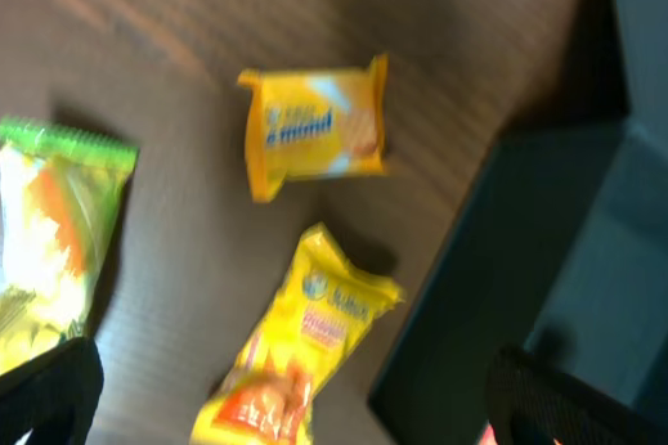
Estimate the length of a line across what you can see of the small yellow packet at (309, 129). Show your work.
Real size: about 6.9 cm
Endpoints: (246, 136), (383, 121)
Apparent size = sqrt((383 - 246)^2 + (136 - 121)^2) = 138 px
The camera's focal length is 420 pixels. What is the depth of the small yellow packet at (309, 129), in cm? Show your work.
Depth = focal length * real size / apparent size = 420 * 6.9 / 138 = 21.0 cm
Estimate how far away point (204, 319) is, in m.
0.23
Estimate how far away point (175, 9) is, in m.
0.20
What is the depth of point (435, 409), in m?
0.20
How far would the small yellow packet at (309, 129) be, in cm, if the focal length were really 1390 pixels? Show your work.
Depth = focal length * real size / apparent size = 1390 * 6.9 / 138 = 69.5 cm
